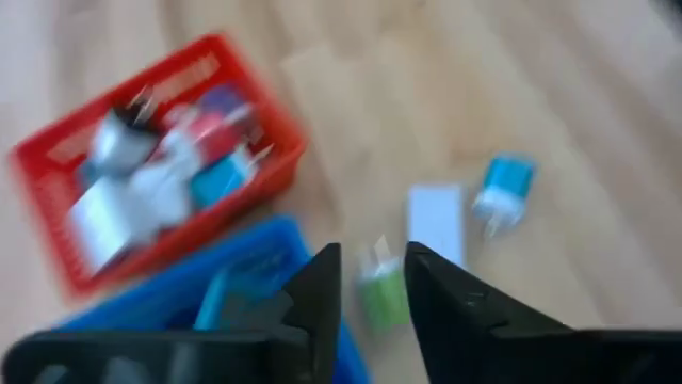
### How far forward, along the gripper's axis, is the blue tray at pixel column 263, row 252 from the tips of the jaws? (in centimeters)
7.4 cm

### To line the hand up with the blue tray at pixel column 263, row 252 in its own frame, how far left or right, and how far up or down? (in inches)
2.2 in to the left; 1.6 in down

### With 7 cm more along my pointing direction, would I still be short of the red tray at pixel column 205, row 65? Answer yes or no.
Yes

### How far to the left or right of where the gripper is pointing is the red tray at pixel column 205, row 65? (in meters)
0.108 m to the left

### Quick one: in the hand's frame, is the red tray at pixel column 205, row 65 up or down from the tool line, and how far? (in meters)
0.059 m up

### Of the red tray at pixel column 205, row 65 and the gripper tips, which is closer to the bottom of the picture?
The gripper tips

